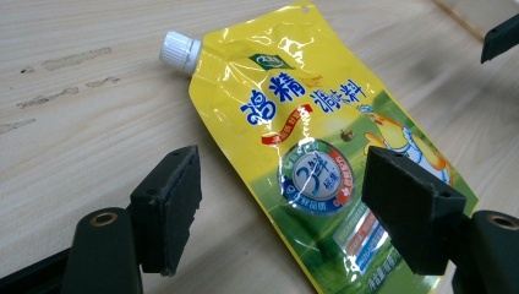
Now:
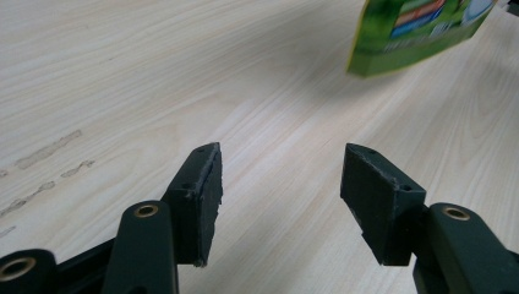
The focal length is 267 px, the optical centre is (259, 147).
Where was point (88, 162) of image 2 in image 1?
[114, 78]
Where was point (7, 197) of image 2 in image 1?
[31, 92]
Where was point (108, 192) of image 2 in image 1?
[130, 110]
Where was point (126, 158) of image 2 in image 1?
[152, 83]
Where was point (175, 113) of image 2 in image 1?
hidden
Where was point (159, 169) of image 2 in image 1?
[183, 100]
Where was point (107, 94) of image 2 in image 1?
[141, 22]
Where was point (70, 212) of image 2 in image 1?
[90, 119]
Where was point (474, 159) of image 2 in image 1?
[489, 161]
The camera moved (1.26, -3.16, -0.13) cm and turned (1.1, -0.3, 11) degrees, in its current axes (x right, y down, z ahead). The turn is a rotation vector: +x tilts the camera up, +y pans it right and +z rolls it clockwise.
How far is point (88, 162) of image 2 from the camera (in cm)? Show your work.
In image 1: (114, 78)
Lens distortion: small
Corrected for the turn = (114, 78) rotated by (-1.1, 0.3, -11) degrees = (106, 112)
Disparity in y = 112 - 162 = -50 px
Pixels from centre = 112 - 147 = -35 px
Depth = (focal length * move down - pixels from centre * move ahead) / disparity = (267 * (-3.16) - (-35) * (-0.13)) / (-50) = (-843.72 - 4.55) / (-50) = -848.27 / (-50) = 17.0 cm
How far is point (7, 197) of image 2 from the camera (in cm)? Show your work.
In image 1: (31, 92)
Lens distortion: small
Corrected for the turn = (31, 92) rotated by (-1.1, 0.3, -11) degrees = (28, 142)
Disparity in y = 142 - 197 = -55 px
Pixels from centre = 142 - 147 = -5 px
Depth = (focal length * move down - pixels from centre * move ahead) / disparity = (267 * (-3.16) - (-5) * (-0.13)) / (-55) = (-843.72 - 0.65) / (-55) = -844.37 / (-55) = 15.4 cm
